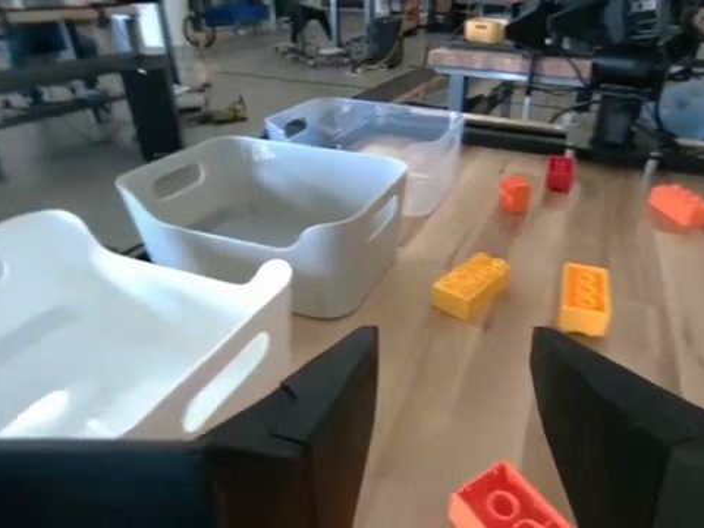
<question>Gripper needs to line up with the orange-red block near [515, 185]. Right or left?</question>
<answer>right</answer>
<question>If the robot picked up the yellow-orange block near [467, 288] and carried it over to the orange-red block near [515, 185], would it move up or down in the image?</question>
<answer>up</answer>
<question>In the photo, do the fingertips sit to the right or to the left of the yellow-orange block near [467, 288]?</question>
<answer>left</answer>
